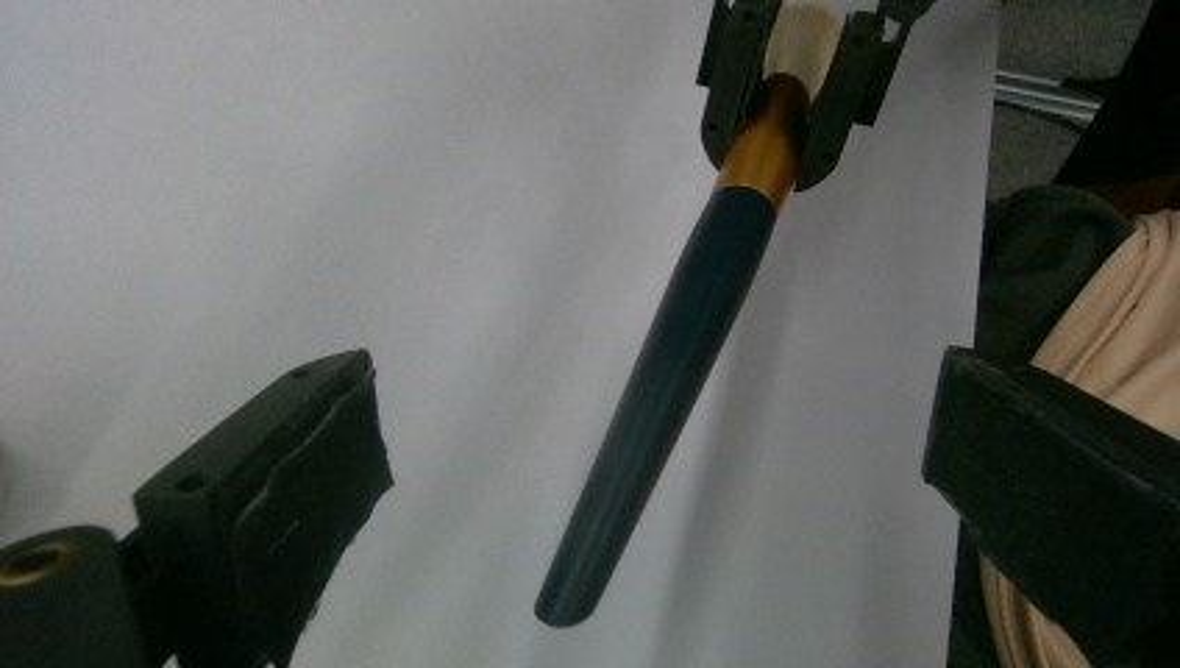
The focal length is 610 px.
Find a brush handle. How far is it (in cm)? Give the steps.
Location: (713, 271)
Opposite edges: (625, 395), (684, 421)
Size in pixels = √((684 - 625)² + (421 - 395)²) = 64 px
Actual size ≈ 1.3 cm
Distance = focal length × actual size / size in pixels = 610 × 1.3 / 64 = 12.4 cm
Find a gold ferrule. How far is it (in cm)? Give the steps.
Location: (761, 165)
Opposite edges: (744, 128), (799, 148)
Size in pixels = √((799 - 744)² + (148 - 128)²) = 59 px
Actual size ≈ 1.5 cm
Distance = focal length × actual size / size in pixels = 610 × 1.5 / 59 = 15.5 cm
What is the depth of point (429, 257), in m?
0.237
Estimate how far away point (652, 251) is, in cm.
23.8
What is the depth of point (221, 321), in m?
0.226
